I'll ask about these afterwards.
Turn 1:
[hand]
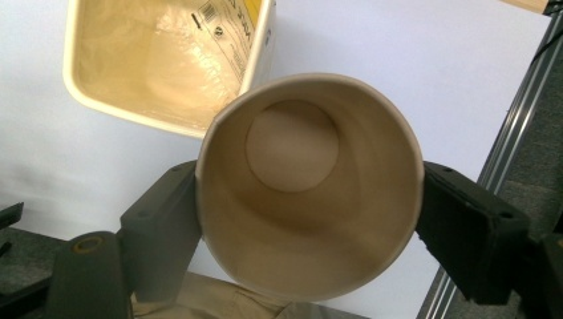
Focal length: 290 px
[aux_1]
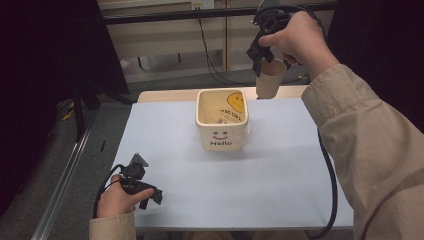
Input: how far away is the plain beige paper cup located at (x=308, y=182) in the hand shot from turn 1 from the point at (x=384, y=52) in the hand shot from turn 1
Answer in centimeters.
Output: 28.8 centimetres.
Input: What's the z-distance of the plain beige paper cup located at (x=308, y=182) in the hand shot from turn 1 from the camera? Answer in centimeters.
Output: 17.6 centimetres.
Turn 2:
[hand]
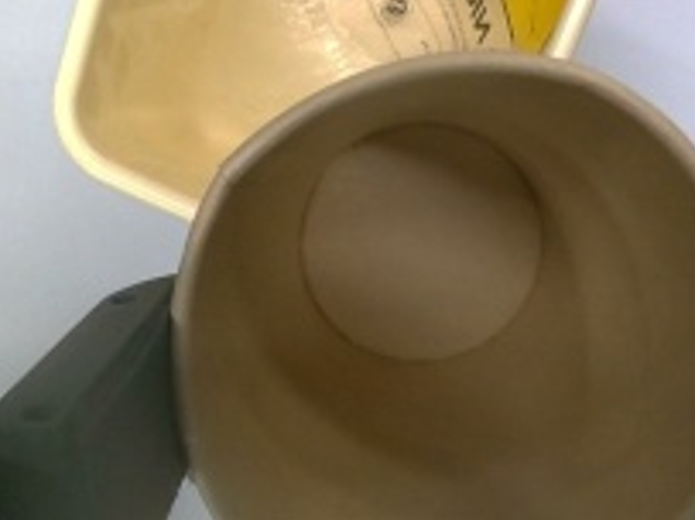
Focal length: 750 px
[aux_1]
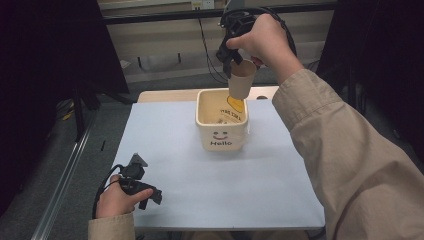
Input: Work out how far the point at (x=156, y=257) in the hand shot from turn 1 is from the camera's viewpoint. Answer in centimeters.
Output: 6.6 centimetres.
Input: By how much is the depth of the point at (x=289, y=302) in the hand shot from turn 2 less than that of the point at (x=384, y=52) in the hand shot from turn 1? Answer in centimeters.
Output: 22.5 centimetres.
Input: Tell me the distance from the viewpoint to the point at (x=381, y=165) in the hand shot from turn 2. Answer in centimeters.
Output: 16.5 centimetres.
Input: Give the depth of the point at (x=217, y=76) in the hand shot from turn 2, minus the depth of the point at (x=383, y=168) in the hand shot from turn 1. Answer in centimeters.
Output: 27.5 centimetres.
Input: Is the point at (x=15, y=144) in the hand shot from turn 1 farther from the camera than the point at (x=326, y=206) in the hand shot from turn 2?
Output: Yes.
